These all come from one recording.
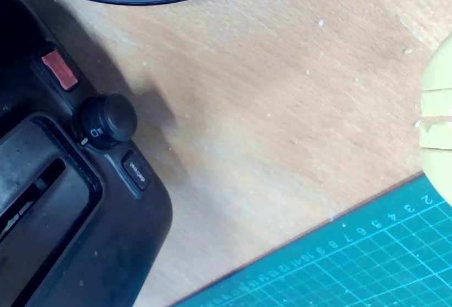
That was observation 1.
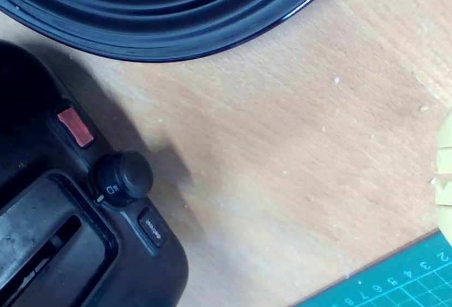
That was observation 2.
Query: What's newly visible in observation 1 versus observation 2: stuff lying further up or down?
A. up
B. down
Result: B
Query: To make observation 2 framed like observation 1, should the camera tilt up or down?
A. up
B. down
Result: B
